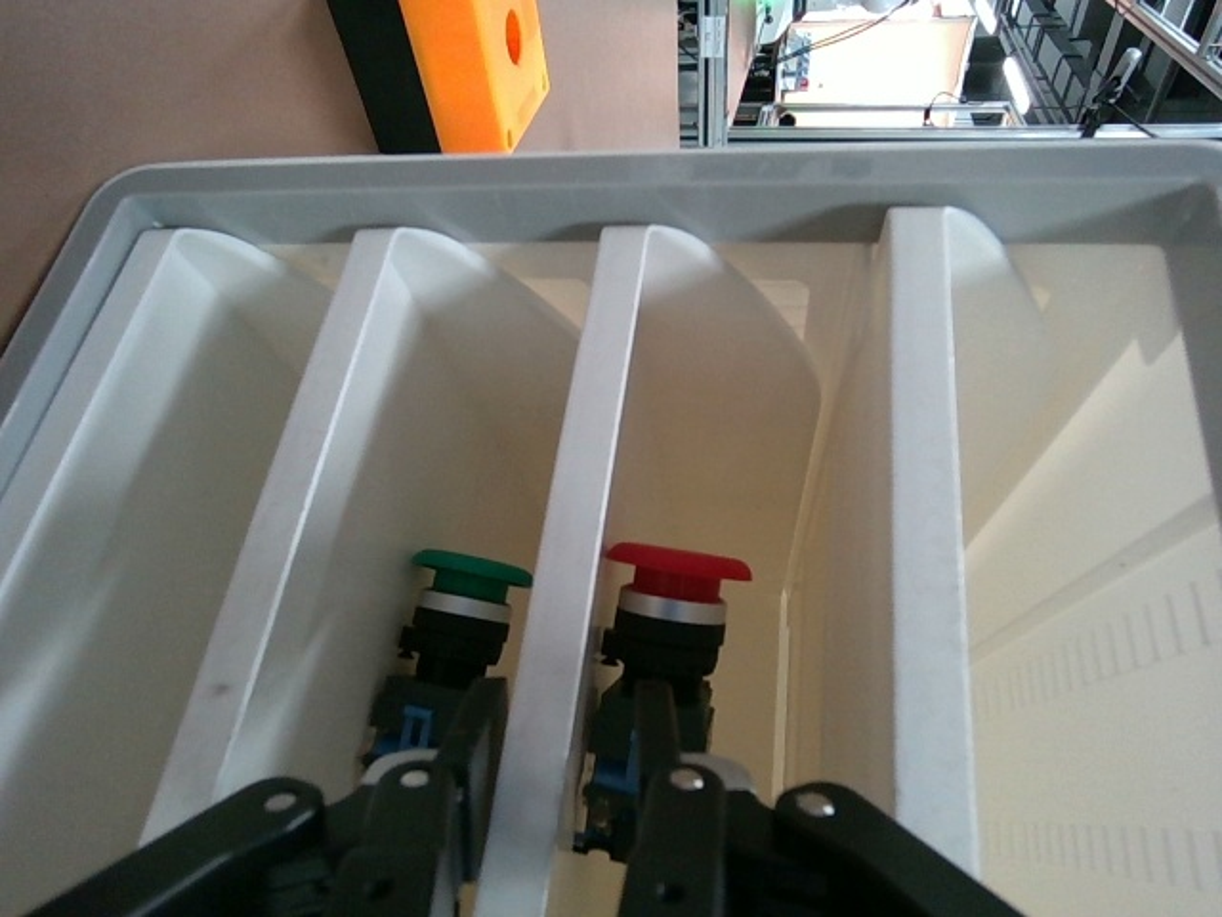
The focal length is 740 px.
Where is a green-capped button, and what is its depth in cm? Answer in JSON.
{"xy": [464, 574], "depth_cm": 22.3}
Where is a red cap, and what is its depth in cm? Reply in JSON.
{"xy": [669, 572], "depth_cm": 18.9}
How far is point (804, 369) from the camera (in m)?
0.222
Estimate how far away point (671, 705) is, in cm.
14.9
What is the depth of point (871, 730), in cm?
13.3
